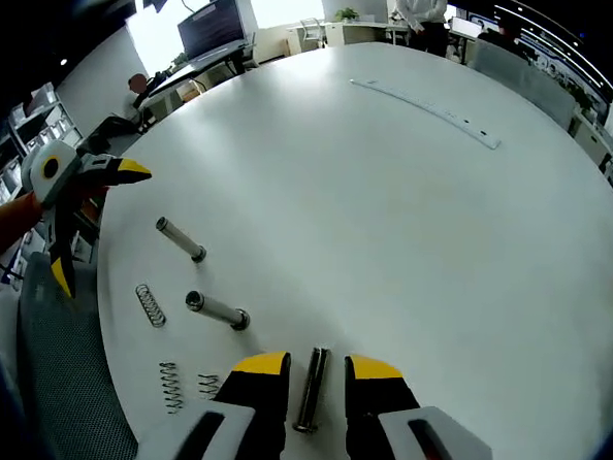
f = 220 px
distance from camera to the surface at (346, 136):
25.2 cm
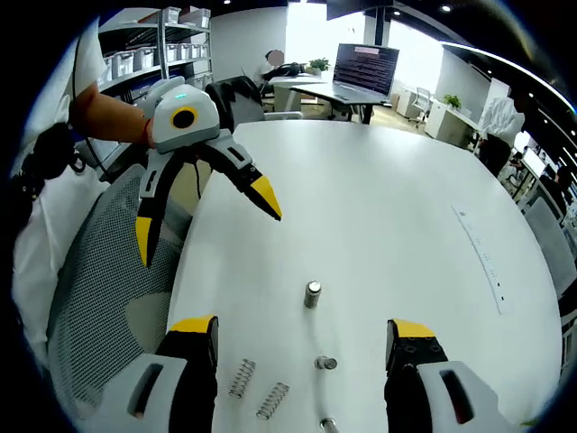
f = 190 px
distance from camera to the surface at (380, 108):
344.7 cm
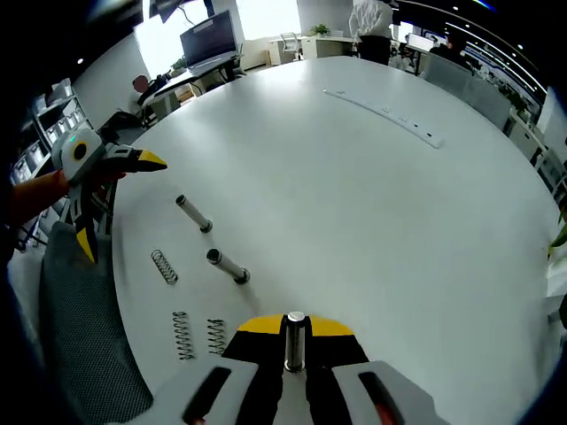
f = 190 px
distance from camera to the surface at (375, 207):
19.8 cm
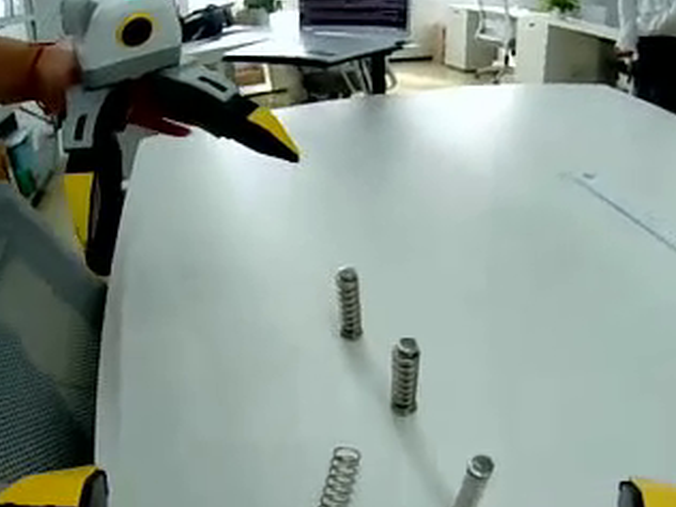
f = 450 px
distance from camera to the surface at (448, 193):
51.2 cm
